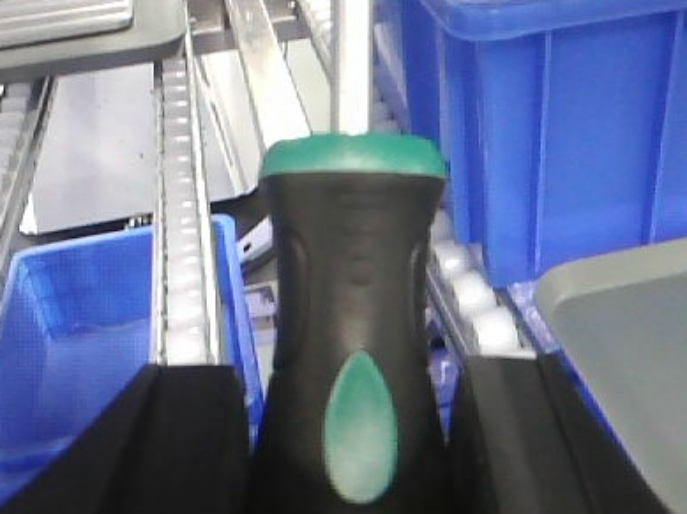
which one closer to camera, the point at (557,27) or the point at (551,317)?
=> The point at (557,27).
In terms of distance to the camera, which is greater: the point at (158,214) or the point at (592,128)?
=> The point at (158,214).
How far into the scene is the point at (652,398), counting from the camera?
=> 41.1 cm.
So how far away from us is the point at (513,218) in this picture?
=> 47.1 cm.
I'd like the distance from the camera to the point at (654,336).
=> 44.4 cm.
